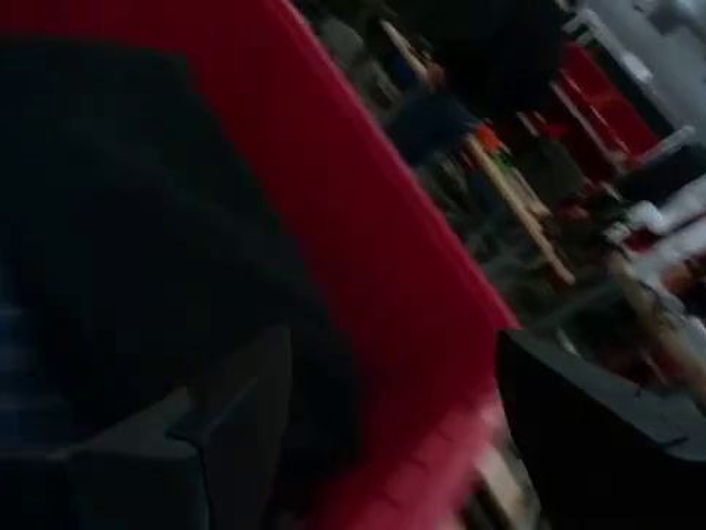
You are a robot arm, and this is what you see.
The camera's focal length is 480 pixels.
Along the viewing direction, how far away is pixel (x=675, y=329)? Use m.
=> 2.198 m
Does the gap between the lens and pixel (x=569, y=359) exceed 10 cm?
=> no
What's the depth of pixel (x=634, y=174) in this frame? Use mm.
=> 3583 mm
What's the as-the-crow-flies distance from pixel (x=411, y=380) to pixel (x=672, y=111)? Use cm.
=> 422.3 cm
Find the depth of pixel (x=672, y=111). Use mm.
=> 3653 mm
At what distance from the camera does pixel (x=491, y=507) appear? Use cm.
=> 63.7 cm
